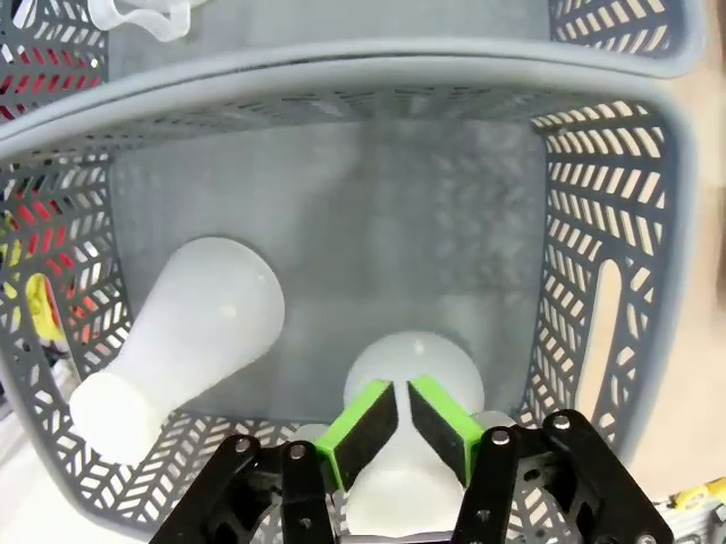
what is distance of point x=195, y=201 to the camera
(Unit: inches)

I'd estimate 9 in.

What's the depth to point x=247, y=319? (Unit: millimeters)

That's 217 mm.

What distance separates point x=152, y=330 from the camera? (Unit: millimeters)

168 mm, roughly.

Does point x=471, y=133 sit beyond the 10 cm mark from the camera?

yes

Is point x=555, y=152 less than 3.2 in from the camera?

no

